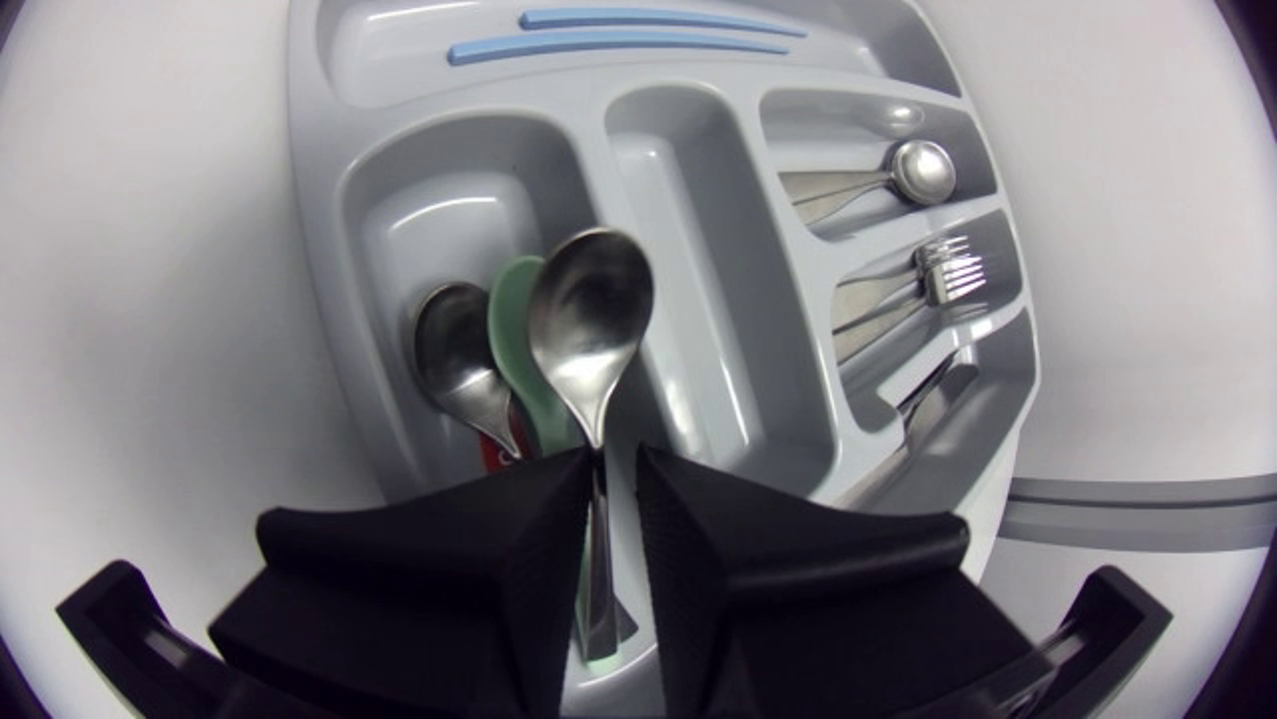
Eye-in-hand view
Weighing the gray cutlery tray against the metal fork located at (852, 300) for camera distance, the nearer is the gray cutlery tray.
